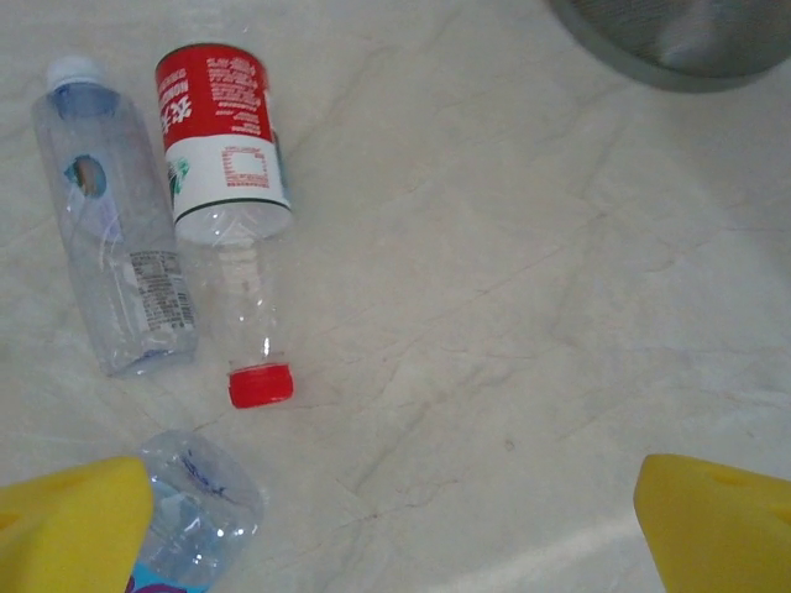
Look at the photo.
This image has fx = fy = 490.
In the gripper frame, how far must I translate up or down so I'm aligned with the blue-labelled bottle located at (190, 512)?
109 millimetres down
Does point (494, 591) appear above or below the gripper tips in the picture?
Below
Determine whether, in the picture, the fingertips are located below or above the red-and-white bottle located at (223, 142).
Below
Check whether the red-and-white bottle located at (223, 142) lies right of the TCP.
No
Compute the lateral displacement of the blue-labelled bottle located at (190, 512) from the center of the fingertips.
89 millimetres to the left
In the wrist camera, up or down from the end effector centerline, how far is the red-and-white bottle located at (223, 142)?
36 millimetres up
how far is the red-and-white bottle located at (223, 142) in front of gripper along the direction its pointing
187 millimetres
